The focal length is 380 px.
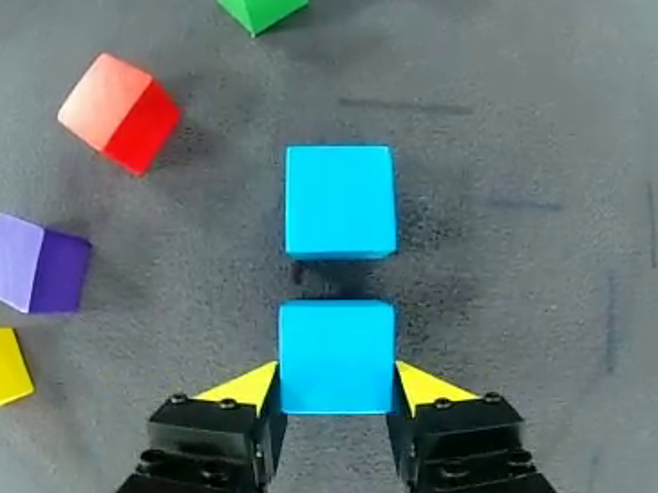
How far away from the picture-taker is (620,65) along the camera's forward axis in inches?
5.64

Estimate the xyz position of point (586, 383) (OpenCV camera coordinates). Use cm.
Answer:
(10.7, 6.0, 12.6)

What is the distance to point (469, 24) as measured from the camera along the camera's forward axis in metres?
0.143

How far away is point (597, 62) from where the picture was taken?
0.469 feet

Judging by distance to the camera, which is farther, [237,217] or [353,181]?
[237,217]

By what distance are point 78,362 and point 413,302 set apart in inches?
5.26

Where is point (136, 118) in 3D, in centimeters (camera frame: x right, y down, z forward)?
(-6.5, -4.2, 11.2)

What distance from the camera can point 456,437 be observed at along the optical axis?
0.064 metres

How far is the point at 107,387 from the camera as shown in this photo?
0.125m

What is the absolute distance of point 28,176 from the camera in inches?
5.27

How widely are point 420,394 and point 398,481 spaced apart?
70 mm

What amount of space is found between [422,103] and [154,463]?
0.473 ft

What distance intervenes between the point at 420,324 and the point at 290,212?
62 mm

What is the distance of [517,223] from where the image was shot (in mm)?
133

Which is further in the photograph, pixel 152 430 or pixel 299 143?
pixel 299 143

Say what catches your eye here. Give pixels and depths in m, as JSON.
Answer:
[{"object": "blue cube", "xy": [335, 356], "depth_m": 0.096}]

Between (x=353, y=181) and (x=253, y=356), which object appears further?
(x=253, y=356)

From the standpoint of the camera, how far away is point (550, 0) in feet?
0.481
